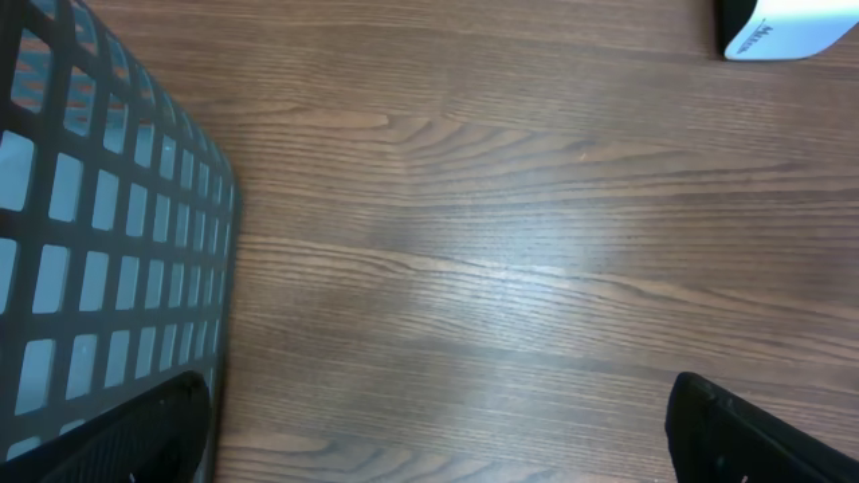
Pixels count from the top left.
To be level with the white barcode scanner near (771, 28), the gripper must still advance 325 mm.
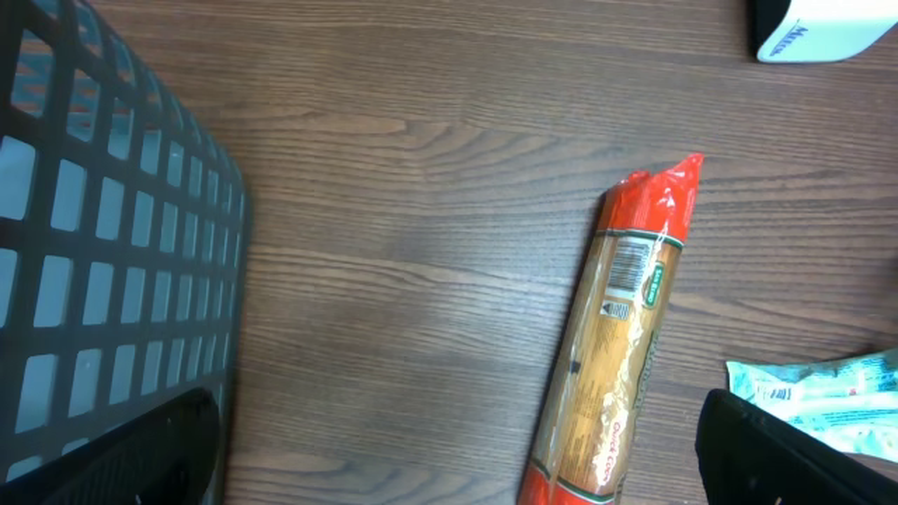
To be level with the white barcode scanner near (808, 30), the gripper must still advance 324 mm.
